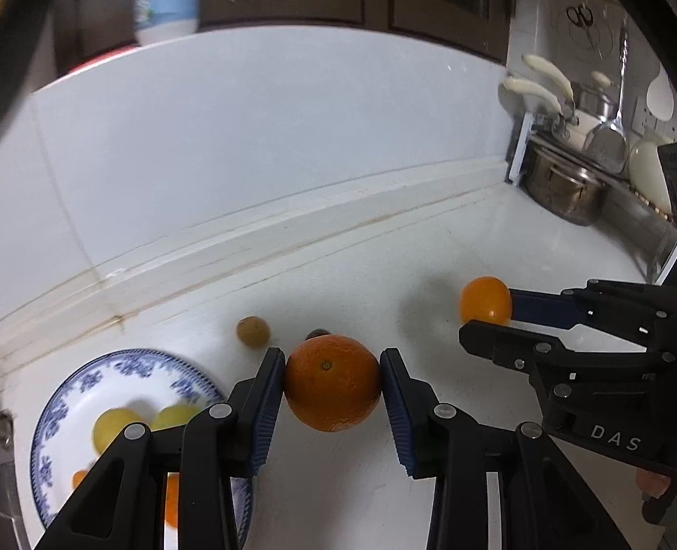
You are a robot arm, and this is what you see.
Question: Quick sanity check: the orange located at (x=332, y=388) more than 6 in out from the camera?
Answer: No

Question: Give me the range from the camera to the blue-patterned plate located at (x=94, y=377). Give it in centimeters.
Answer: 18.8 cm

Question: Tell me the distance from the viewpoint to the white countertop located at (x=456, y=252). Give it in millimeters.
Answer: 355 mm

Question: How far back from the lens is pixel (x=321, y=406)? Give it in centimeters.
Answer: 10.0 cm

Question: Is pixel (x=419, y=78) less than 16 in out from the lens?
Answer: Yes

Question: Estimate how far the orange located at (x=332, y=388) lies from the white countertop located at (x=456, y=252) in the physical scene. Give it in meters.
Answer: 0.304 m

